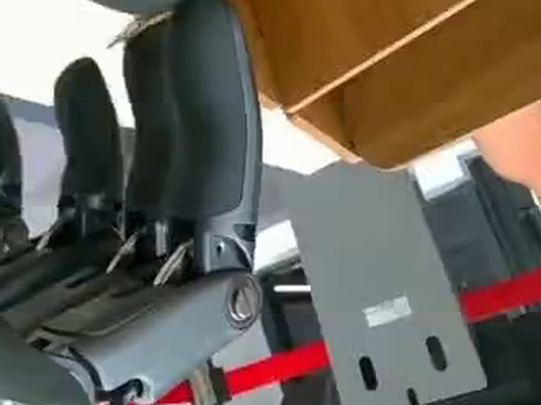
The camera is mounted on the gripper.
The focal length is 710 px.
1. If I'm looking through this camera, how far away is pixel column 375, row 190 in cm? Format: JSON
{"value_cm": 109.3}
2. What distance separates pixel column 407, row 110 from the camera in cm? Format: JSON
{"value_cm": 19.8}
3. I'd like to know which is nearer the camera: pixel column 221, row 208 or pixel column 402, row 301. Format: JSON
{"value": "pixel column 221, row 208"}
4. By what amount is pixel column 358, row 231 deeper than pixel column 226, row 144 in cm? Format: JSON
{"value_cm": 94.6}
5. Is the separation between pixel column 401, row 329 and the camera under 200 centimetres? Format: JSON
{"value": true}
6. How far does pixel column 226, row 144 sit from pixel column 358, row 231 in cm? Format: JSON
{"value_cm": 95.7}
